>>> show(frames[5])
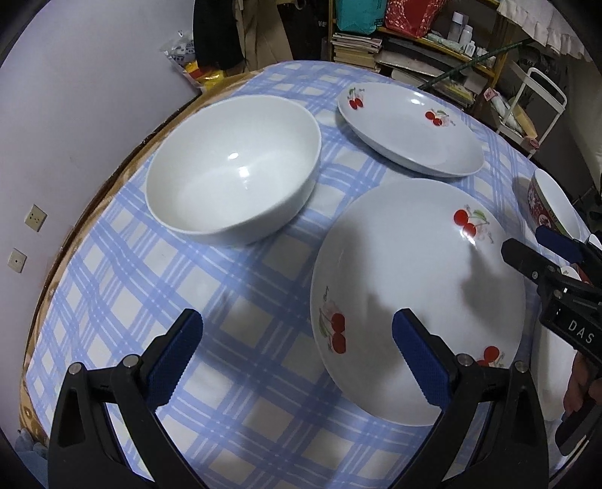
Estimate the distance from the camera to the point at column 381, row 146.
186 millimeters
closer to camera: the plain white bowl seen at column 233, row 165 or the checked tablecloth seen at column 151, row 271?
the checked tablecloth
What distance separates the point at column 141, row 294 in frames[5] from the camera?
165 millimeters
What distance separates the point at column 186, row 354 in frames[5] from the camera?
84 millimeters
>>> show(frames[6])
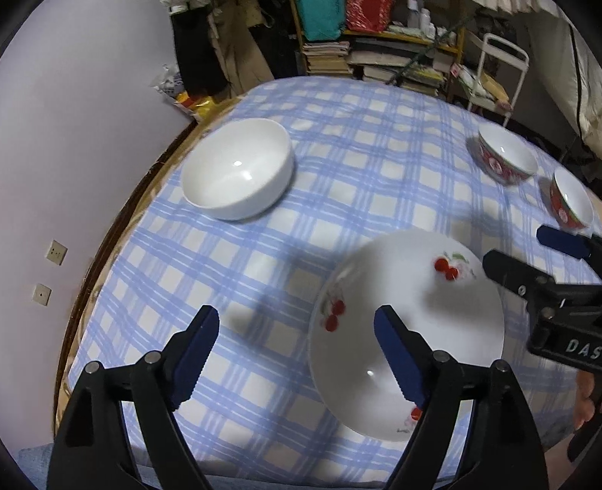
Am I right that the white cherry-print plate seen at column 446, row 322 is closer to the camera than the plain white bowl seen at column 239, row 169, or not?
yes
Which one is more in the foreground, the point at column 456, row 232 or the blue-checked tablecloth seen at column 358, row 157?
the point at column 456, row 232
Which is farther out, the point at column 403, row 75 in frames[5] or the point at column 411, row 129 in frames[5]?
the point at column 403, row 75 in frames[5]
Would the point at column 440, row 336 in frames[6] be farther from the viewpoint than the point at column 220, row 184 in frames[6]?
no
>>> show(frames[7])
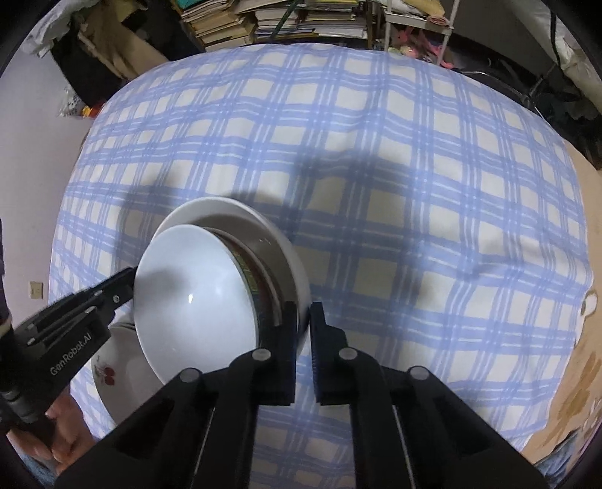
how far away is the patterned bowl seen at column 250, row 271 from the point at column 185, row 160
156 millimeters
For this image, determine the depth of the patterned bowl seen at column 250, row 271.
119 millimeters
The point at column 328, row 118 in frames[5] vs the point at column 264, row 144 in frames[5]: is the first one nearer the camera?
no
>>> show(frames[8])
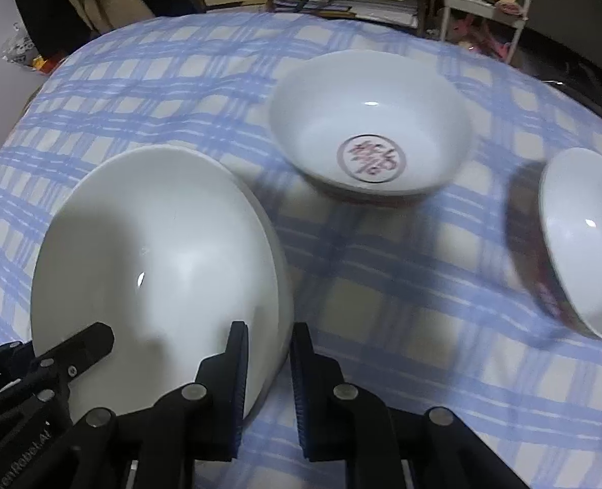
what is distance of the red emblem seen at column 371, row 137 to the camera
202 millimeters
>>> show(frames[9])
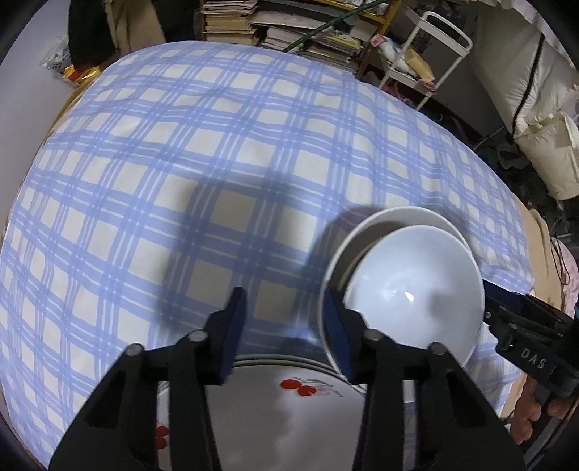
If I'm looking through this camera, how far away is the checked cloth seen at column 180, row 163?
171 millimeters
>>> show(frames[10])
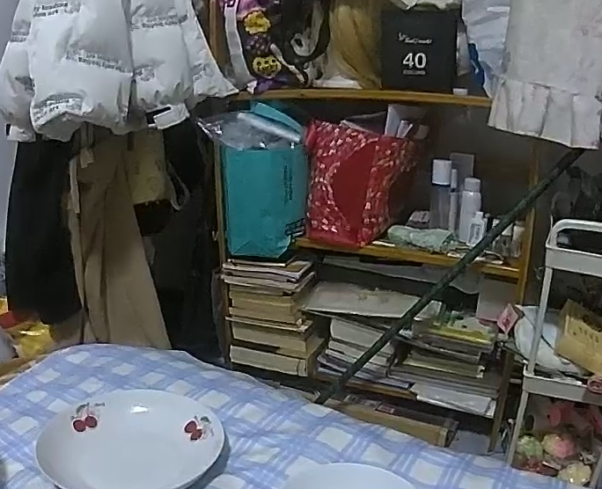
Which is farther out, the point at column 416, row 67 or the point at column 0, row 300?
the point at column 0, row 300
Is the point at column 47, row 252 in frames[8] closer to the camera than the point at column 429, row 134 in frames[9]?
yes
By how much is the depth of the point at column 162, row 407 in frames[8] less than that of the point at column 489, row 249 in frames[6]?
147 millimeters
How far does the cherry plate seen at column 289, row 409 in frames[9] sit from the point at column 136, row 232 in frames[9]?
181 millimeters
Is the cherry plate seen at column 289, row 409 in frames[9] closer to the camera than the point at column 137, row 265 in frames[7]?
yes
